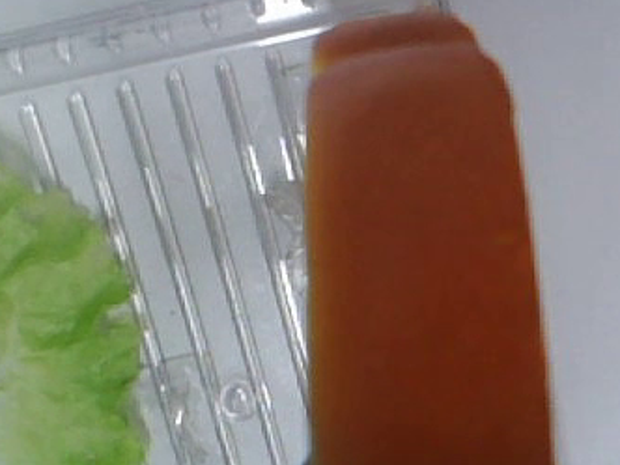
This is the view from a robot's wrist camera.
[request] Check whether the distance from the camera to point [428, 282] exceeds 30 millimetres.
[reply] yes
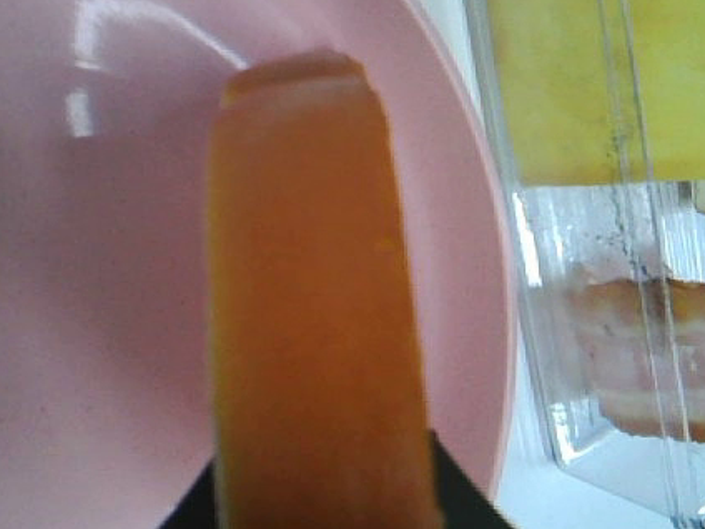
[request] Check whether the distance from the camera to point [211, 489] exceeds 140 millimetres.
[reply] no
